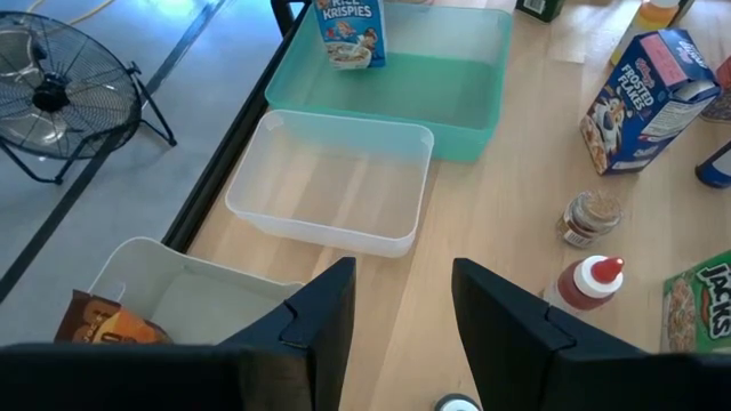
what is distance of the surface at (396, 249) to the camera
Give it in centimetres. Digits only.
35
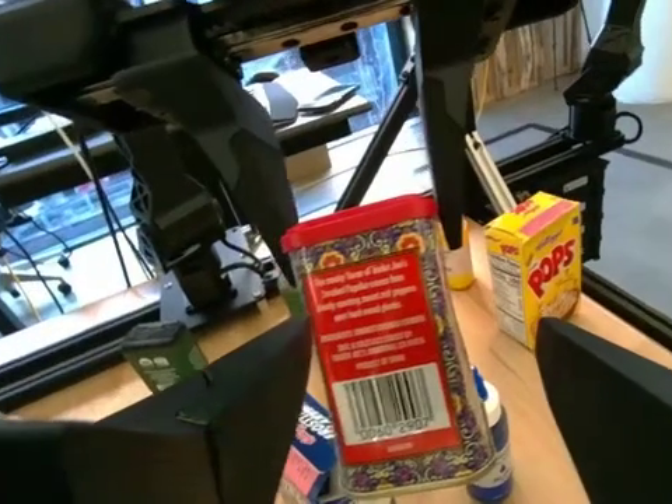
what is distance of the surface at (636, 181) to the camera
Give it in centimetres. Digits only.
209
